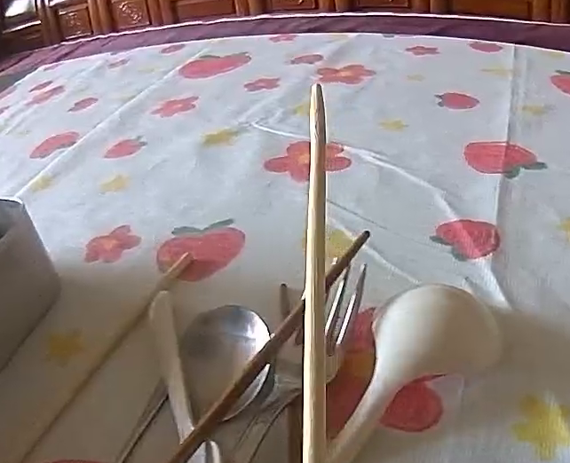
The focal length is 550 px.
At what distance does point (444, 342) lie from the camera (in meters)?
0.190

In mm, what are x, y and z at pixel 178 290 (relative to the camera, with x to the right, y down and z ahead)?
(-54, 29, 273)

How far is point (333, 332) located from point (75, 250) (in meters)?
0.179

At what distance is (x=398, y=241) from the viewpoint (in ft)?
0.918

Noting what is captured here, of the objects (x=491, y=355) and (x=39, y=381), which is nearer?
(x=491, y=355)

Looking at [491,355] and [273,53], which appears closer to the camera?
[491,355]

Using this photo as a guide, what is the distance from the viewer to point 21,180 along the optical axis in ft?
1.425

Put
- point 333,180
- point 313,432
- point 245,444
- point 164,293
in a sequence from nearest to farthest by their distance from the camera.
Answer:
point 313,432 → point 245,444 → point 164,293 → point 333,180

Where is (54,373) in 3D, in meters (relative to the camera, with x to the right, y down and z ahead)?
(-0.111, 0.063, 0.239)

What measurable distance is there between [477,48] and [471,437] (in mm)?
476

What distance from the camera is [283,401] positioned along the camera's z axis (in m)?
0.206

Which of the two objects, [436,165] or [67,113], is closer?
[436,165]

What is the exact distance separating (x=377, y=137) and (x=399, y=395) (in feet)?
0.728

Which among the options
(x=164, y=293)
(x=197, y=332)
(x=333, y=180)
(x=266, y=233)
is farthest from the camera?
(x=333, y=180)

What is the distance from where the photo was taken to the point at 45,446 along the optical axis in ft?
0.672

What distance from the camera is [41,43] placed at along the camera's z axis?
161.3 cm

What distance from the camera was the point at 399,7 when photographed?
117.2 cm

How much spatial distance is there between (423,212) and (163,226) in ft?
0.498

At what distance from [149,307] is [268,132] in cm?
19.1

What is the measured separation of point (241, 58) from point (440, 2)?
743mm

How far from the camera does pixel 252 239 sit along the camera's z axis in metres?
0.300

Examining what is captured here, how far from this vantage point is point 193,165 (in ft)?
1.270

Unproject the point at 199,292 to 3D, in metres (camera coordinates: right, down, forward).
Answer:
(-0.043, 0.029, 0.269)
